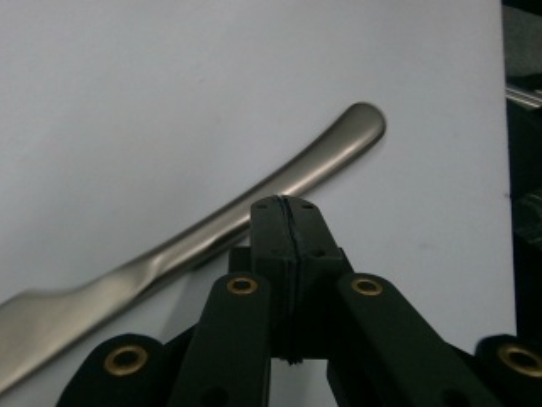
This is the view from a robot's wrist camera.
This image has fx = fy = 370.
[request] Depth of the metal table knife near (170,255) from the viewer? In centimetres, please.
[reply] 10.9 centimetres
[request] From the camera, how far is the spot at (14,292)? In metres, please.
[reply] 0.100 metres
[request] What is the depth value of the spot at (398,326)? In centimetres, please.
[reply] 6.2 centimetres
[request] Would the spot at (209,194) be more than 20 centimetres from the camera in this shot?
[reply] No
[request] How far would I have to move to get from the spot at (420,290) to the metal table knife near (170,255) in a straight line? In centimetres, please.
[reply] 8.0 centimetres
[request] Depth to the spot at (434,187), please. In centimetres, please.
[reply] 14.3 centimetres
